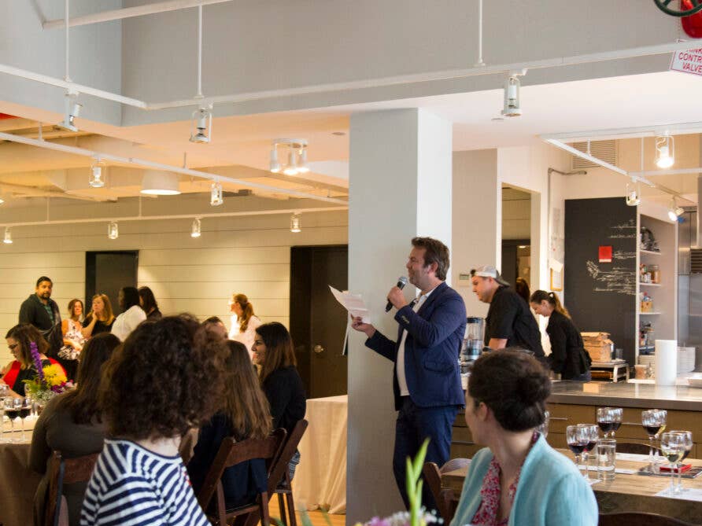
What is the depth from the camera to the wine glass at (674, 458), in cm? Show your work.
Edges: (672, 430), (672, 494)
Real span parallel to the image plane ≈ 24.2 cm
Apparent span = 494 - 430 = 64 px
Focal length ≈ 970 px
Depth = focal length × real span / apparent span = 970 × 24.2 / 64 = 366.8 cm
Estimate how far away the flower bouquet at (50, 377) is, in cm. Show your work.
Edges: (36, 344), (36, 403)
Real span parallel to the image plane ≈ 34.7 cm
Apparent span = 403 - 344 = 59 px
Depth = focal length × real span / apparent span = 970 × 34.7 / 59 = 570.5 cm
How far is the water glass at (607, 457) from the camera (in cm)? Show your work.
Edges: (605, 438), (604, 480)
Real span parallel to the image plane ≈ 16.9 cm
Apparent span = √((605 - 604)² + (480 - 438)²) = 42 px
Depth = focal length × real span / apparent span = 970 × 16.9 / 42 = 390.3 cm
